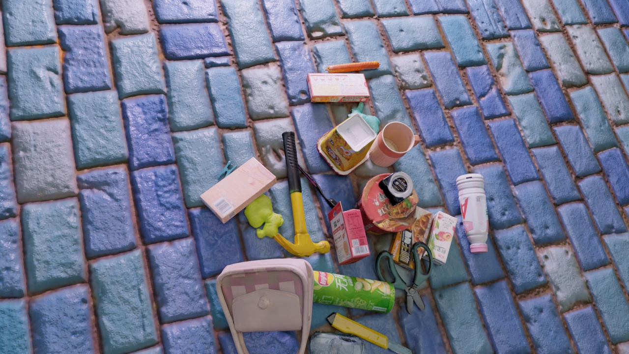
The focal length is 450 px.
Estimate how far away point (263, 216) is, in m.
1.012
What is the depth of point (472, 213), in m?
1.107
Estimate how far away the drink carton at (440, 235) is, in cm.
110.6
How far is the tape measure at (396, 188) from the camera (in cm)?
100.7
